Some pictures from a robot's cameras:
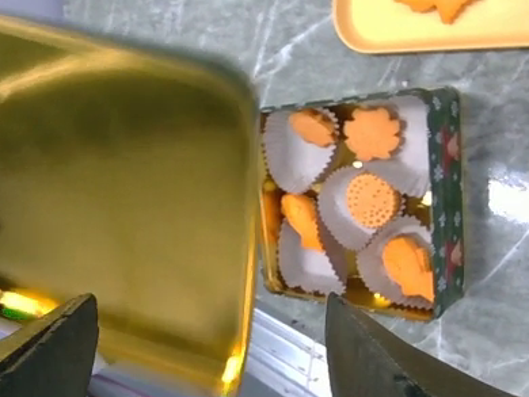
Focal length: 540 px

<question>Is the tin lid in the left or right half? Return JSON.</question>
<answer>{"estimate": "left"}</answer>
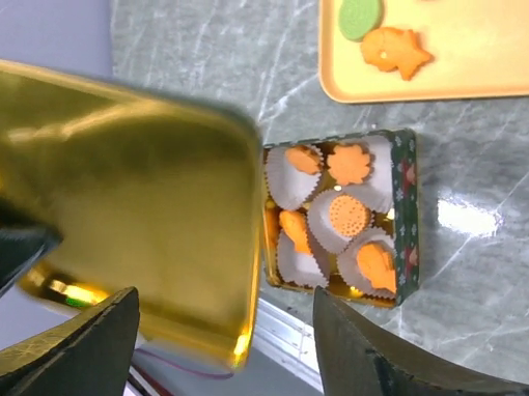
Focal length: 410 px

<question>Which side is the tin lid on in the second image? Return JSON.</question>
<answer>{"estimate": "left"}</answer>
